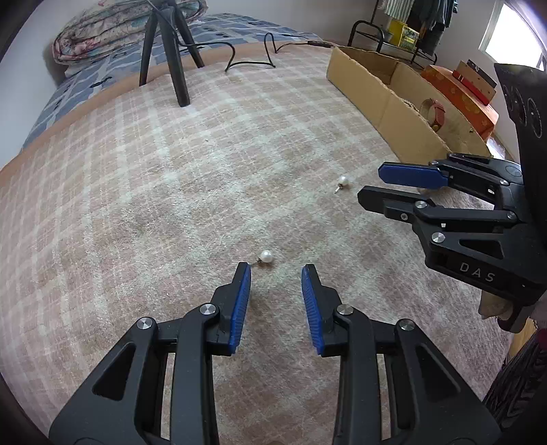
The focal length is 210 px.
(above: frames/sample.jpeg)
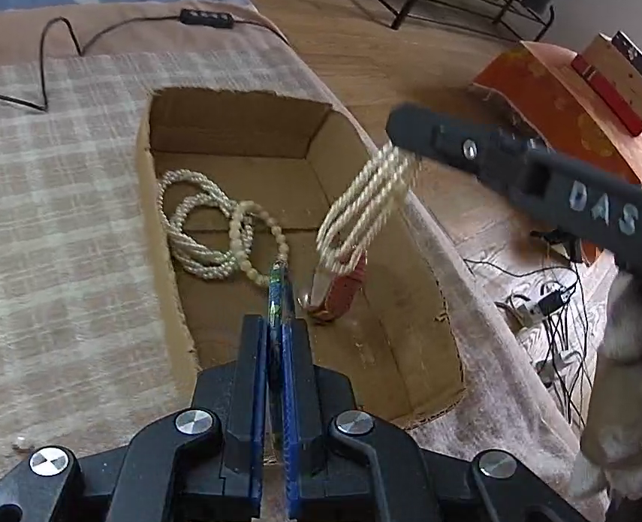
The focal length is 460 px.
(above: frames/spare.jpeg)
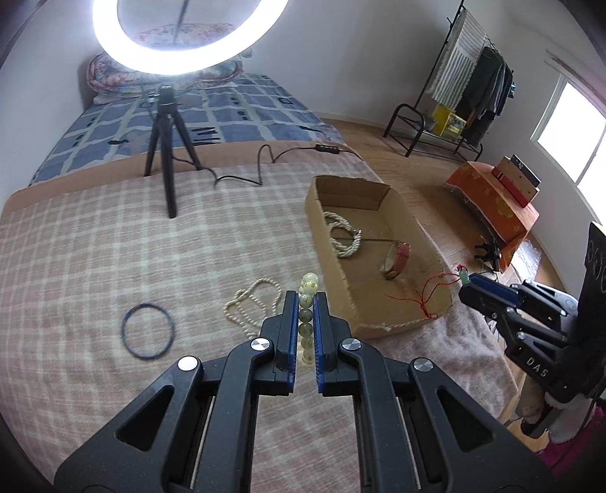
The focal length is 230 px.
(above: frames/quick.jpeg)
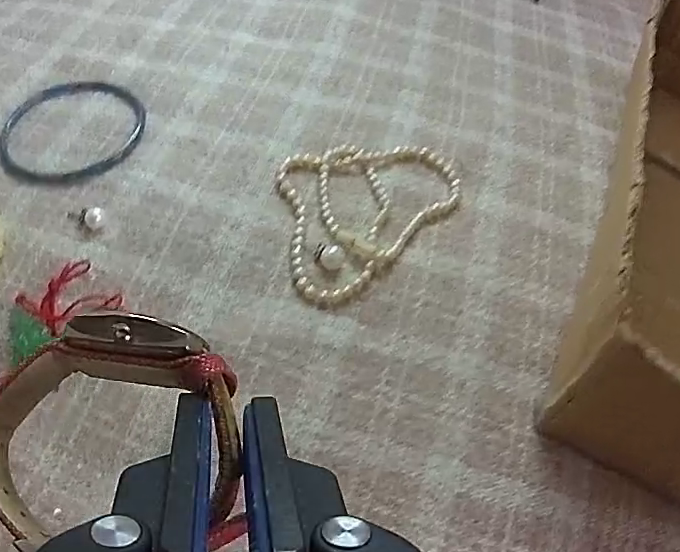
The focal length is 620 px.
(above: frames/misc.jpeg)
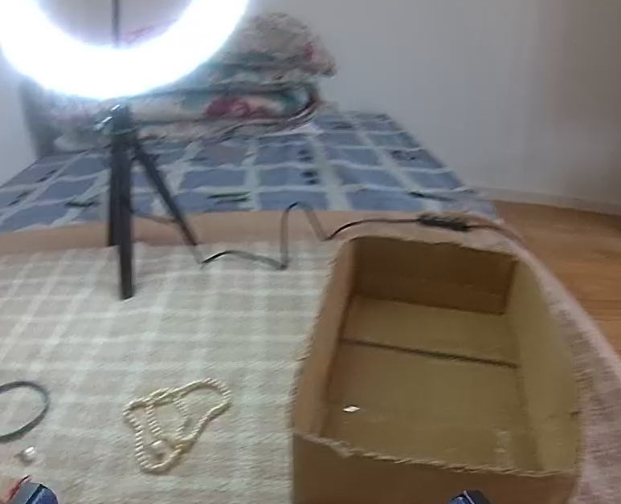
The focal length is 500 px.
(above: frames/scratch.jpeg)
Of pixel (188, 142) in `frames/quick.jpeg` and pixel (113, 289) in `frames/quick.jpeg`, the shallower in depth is pixel (113, 289) in `frames/quick.jpeg`.
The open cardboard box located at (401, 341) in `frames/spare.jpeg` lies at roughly 33.5 cm from the camera.
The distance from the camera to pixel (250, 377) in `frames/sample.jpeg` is 10.3 cm.
